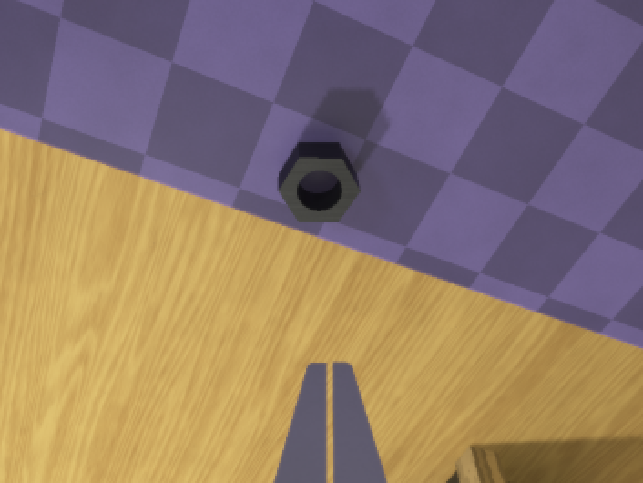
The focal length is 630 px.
* **extra camera distance the spot at (17, 312) compared to the nut @ (317, 201) (millimetres):** 898
* **sensor-to-spot at (286, 420) distance (millimetres):** 1326
* **the spot at (244, 338) depth from viewpoint (millimetres):** 1195
